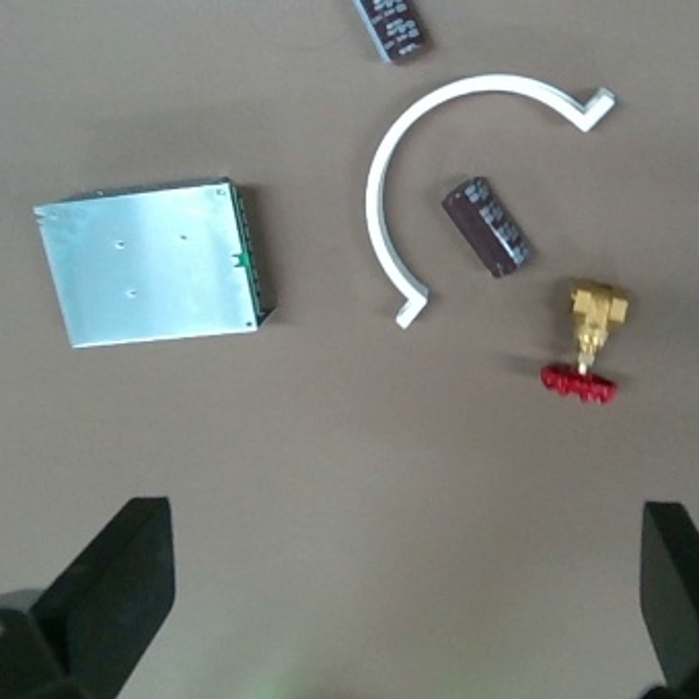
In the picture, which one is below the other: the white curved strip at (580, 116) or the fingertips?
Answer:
The fingertips.
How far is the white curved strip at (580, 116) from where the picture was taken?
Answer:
0.482 m.
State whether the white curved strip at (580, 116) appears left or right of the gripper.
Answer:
Right.
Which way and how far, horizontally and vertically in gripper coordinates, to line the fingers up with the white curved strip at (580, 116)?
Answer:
Right 0.085 m; up 0.111 m.
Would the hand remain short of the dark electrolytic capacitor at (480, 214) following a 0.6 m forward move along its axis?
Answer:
No.
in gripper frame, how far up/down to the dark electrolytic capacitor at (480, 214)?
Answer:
Up 0.050 m.
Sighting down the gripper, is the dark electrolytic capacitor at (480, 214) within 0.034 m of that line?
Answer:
No.
